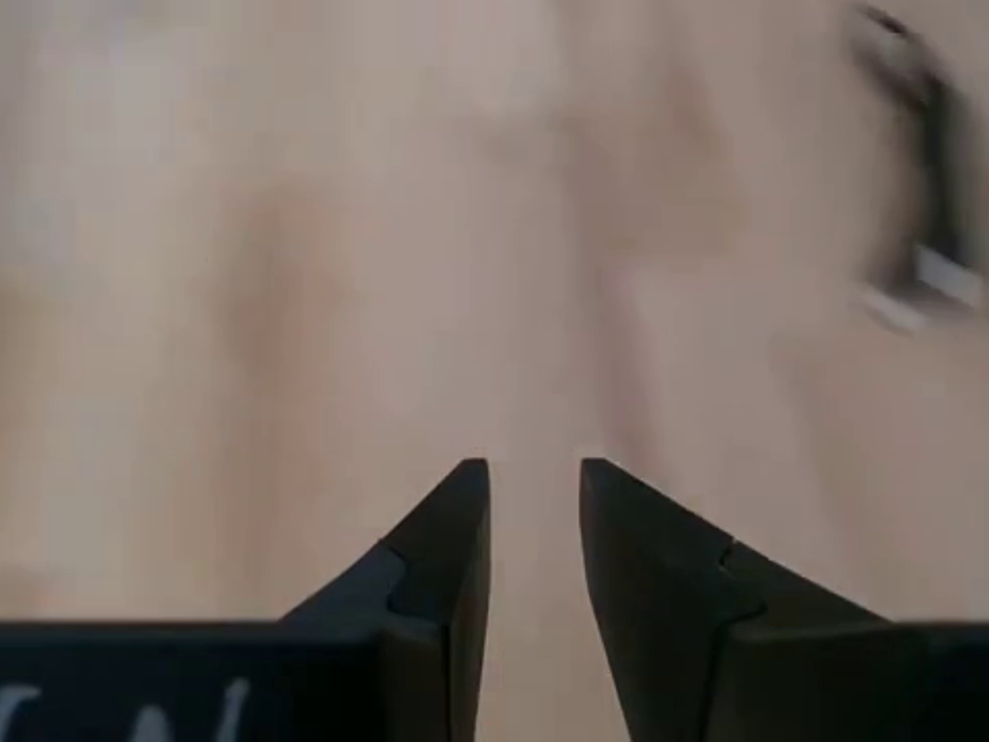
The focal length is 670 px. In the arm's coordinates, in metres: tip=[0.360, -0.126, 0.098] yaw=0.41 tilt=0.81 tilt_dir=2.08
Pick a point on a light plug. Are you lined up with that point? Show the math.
Light plug: pixel (936, 190)
Where the gripper would land if lowered vertically: (548, 589)
Error right in the image ≈ 0.142 m
Error up in the image ≈ 0.130 m
Image right, in the arm's axes = (cos(yaw), sin(yaw)) = (cos(0.41), sin(0.41)) = (0.917, 0.399)
Image up, in the arm's axes = (-sin(yaw), cos(yaw)) = (-0.399, 0.917)
Move = error right * image right + error up * image up = 0.142 * (0.917, 0.399) + 0.130 * (-0.399, 0.917) = (0.078, 0.176) m
Goal = tip + move = (0.360, -0.126) + (0.078, 0.176) = (0.438, 0.050) m
Length of the move = sqrt(0.078^2 + 0.176^2) = 0.193 m
Lined up (within 0.02 m)? 0.193 >= 0.02, so no
